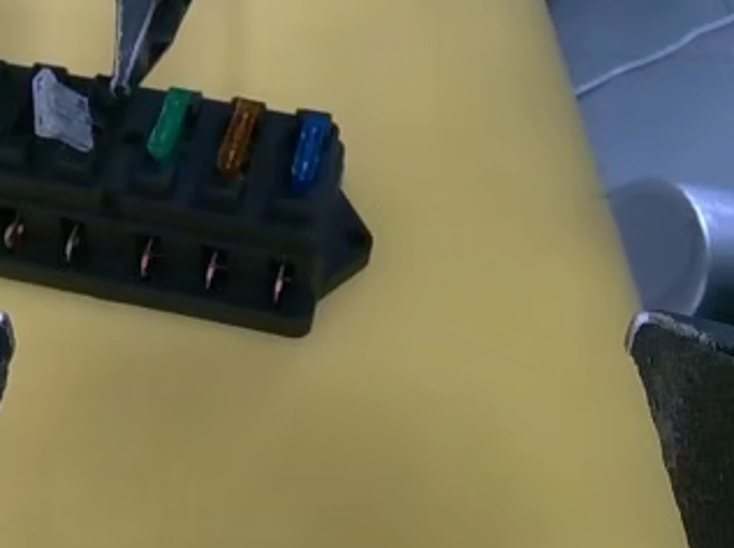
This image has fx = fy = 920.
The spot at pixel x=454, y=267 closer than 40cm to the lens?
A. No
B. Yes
B
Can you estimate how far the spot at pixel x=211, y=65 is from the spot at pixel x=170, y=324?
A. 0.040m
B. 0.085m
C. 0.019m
B
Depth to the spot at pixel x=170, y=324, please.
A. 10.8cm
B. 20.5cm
B
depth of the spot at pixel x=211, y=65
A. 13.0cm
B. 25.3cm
B
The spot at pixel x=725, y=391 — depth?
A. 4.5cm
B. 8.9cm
B
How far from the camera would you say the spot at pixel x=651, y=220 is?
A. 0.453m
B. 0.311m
A
